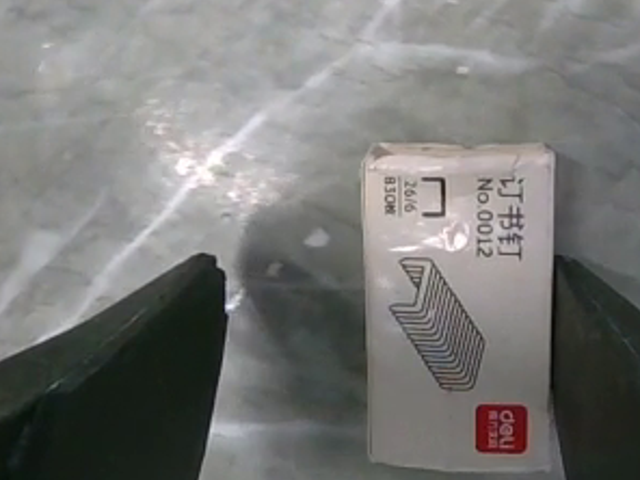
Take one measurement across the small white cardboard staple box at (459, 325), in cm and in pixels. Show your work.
Real size ≈ 5.4 cm
Edges: (459, 148), (459, 470)
Size in the image = 470 − 148 = 322 px
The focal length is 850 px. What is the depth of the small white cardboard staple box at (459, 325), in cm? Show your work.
Depth = focal length × real size ÷ size in the image = 850 × 5.4 ÷ 322 = 14.3 cm
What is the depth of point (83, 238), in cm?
16.4
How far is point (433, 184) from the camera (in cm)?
13.5
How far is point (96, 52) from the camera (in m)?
0.157
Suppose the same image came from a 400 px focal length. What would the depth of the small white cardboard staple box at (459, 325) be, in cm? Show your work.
Depth = focal length × real size ÷ size in the image = 400 × 5.4 ÷ 322 = 6.7 cm
